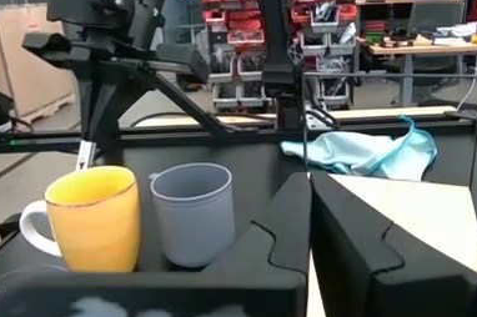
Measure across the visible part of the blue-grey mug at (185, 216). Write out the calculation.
Real size ≈ 7.5 cm
Edge pixels: (159, 221), (233, 208)
Apparent size = √((233 - 159)² + (221 - 208)²) = 75 px
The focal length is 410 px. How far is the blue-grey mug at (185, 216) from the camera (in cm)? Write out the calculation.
Distance = focal length · real size / apparent size = 410 · 7.5 / 75 = 41.0 cm
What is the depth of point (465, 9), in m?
3.454
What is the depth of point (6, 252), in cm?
47.2
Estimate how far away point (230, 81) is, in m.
2.283
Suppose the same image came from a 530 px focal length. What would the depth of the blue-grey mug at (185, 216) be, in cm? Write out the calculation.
Distance = focal length · real size / apparent size = 530 · 7.5 / 75 = 53.0 cm
